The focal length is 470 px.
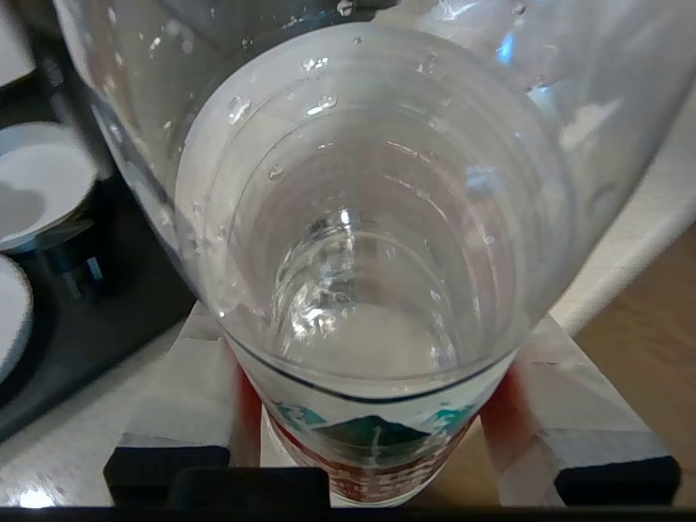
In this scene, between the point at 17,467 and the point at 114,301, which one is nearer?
the point at 17,467

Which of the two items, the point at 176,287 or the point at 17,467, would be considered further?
the point at 176,287

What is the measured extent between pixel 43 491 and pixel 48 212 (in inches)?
7.39

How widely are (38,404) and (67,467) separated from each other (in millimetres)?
41

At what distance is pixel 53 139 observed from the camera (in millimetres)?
347

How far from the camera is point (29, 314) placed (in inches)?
10.50

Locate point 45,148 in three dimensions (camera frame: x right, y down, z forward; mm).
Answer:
(-231, -86, 346)

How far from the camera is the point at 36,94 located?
1.246 ft

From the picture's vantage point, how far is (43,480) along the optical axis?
237mm

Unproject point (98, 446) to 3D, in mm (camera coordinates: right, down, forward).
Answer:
(-135, 101, 247)

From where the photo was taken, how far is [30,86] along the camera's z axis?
384 millimetres

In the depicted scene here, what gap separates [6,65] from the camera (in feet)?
1.36

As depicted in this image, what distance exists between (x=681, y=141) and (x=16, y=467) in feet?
1.58

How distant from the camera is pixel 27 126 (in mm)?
343

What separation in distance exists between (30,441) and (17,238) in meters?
0.13

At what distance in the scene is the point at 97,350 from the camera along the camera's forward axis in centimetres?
27.4

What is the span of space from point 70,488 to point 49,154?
24.1 cm

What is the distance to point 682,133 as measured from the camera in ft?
1.21

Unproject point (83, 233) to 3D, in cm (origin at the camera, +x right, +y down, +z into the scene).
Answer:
(-16.6, -1.7, 28.5)

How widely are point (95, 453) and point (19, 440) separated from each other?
4.6 cm
